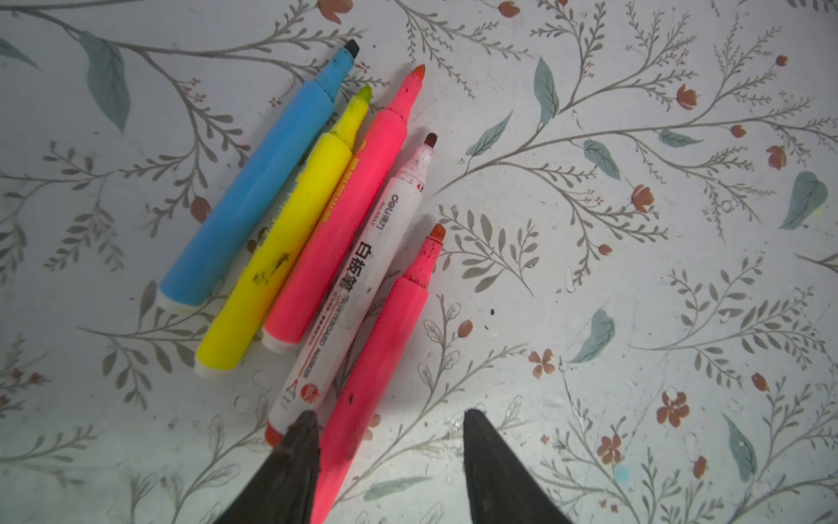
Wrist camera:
How far across, left or right, is the pink pen at (368, 383) from the jaws? Tell me briefly.
Answer: 0.9 centimeters left or so.
The pink pen at (368, 383) — depth? Answer in a sentence.
Answer: The camera is 11.4 centimeters from the pink pen at (368, 383).
